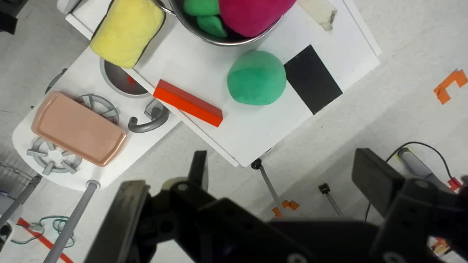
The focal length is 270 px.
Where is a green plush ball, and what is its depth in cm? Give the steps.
Location: (257, 77)
Endpoints: (227, 77), (286, 77)
Size in the image = 286 - 227 = 59 px
Physical size: about 6.6 cm
Distance from the camera = focal length * physical size / size in the image = 270 * 6.6 / 59 = 30.2 cm
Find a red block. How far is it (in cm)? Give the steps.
Location: (188, 103)
Endpoints: (156, 87), (222, 120)
Size in the image = sqrt((222 - 156)^2 + (120 - 87)^2) = 74 px
Physical size: about 8.9 cm
Distance from the camera = focal length * physical size / size in the image = 270 * 8.9 / 74 = 32.5 cm
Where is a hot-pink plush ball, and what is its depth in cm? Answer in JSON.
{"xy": [252, 16], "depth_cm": 24.4}
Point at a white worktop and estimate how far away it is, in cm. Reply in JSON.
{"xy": [205, 69], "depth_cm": 33.7}
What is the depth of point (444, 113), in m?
1.281
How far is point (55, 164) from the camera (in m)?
0.791
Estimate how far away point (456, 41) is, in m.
1.129
